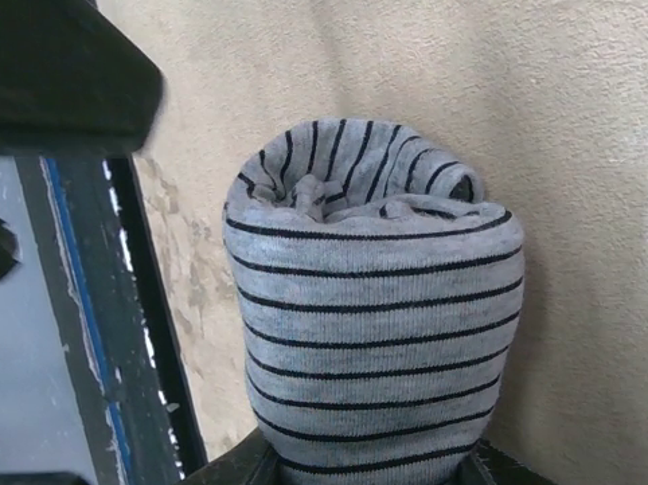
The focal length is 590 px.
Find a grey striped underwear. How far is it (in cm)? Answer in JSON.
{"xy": [374, 249], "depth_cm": 8.7}
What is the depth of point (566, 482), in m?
0.13
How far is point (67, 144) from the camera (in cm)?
7.0
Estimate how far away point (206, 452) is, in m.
0.26
